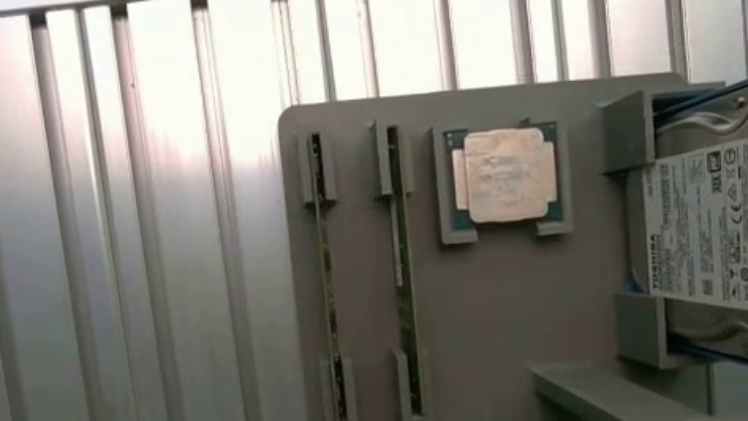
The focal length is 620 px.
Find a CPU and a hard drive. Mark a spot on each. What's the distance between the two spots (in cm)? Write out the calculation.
CPU: at (508, 178), depth ≈ 29.7 cm
Hard drive: at (731, 227), depth ≈ 23.1 cm
Difference in the image plane ≈ 7.2 cm
Depth difference = 29.7 - 23.1 = 6.6 cm
Total distance = √(difference in the image plane² + depth difference²) = √(7.2² + 6.6²) = 9.8 cm
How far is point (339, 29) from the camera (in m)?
0.314
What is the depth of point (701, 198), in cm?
24.7
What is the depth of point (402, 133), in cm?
28.5
